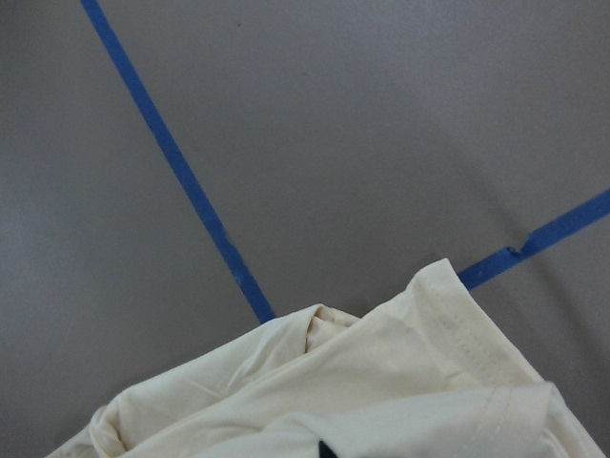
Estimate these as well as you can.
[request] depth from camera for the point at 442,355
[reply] 216 millimeters.
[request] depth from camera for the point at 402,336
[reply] 216 millimeters.
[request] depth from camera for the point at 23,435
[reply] 282 millimeters.
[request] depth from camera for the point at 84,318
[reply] 273 millimeters.
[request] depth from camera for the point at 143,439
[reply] 248 millimeters.
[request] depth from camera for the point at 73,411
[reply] 273 millimeters.
